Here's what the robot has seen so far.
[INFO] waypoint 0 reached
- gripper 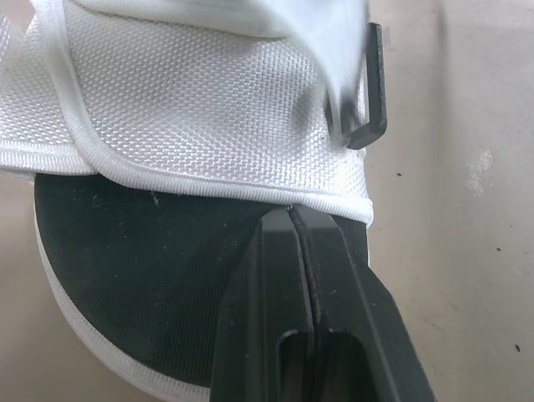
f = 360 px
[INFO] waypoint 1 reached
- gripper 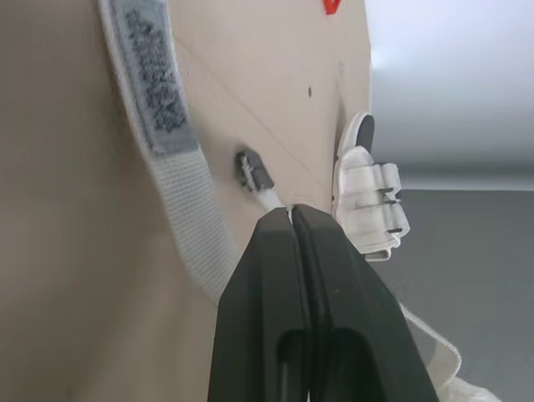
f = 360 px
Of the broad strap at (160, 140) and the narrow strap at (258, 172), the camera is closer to the broad strap.
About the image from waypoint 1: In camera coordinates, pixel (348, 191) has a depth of 38.7 centimetres.
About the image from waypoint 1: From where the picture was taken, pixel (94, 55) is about 8.5 centimetres away.
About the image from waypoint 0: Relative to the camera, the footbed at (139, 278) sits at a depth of 8.8 centimetres.
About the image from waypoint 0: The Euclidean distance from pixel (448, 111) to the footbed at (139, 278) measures 17.3 centimetres.
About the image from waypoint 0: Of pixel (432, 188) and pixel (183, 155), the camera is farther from pixel (432, 188).
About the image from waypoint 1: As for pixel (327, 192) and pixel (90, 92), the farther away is pixel (327, 192).
